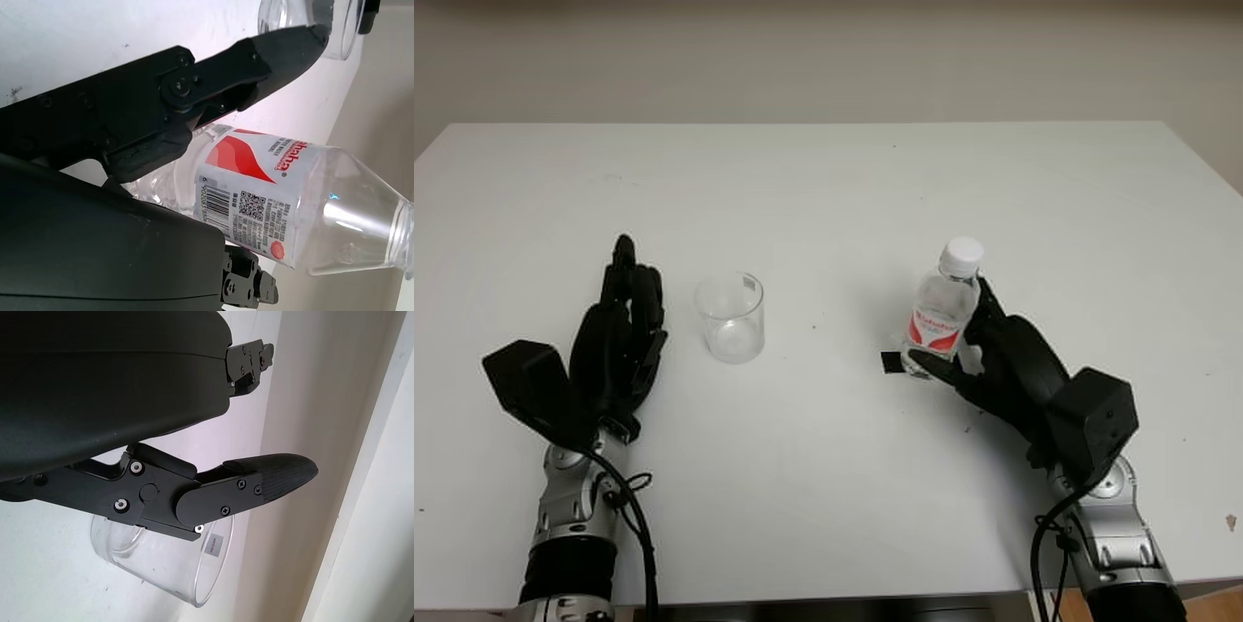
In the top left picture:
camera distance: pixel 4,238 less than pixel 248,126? Yes
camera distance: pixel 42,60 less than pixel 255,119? Yes
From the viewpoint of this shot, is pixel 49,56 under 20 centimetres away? Yes
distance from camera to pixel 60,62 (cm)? About 13.9 centimetres
